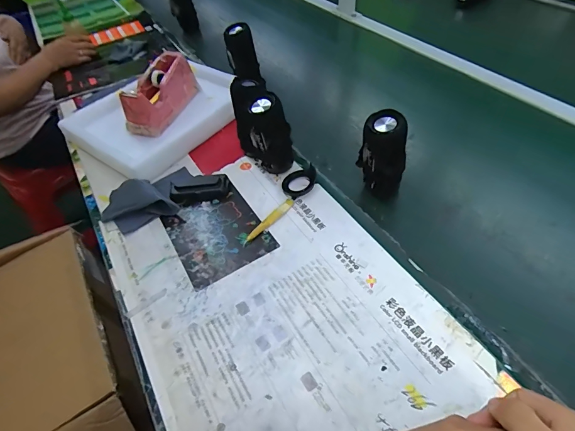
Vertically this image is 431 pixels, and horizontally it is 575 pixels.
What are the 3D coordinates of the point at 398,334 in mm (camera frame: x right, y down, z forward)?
(143, 154, 453)

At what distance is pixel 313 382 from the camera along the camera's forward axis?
42.6 centimetres

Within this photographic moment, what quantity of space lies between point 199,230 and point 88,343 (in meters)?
0.36

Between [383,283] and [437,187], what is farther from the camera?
[437,187]

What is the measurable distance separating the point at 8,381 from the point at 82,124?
543 mm

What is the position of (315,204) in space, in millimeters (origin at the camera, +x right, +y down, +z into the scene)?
(48, -19, 610)

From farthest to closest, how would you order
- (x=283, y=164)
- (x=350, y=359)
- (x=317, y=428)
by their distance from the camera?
(x=283, y=164)
(x=350, y=359)
(x=317, y=428)

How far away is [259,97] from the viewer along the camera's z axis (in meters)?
0.58

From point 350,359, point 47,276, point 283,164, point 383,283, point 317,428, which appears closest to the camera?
point 317,428

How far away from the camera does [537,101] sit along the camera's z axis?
0.78 metres

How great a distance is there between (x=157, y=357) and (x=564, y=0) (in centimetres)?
150.8

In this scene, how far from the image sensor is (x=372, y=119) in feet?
1.79

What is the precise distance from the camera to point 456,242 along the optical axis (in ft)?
1.77

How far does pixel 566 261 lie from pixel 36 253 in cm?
92.5

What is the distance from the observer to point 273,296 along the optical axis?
50.5 cm

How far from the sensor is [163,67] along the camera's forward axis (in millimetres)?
797

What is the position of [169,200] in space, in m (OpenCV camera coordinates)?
(-0.213, -0.028, 0.634)

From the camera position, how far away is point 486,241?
53.9 cm

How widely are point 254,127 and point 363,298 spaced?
1.060 ft

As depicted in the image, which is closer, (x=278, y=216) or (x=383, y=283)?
(x=383, y=283)

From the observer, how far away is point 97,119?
82.3 cm

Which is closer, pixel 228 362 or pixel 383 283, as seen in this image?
pixel 228 362

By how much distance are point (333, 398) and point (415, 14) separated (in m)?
1.60
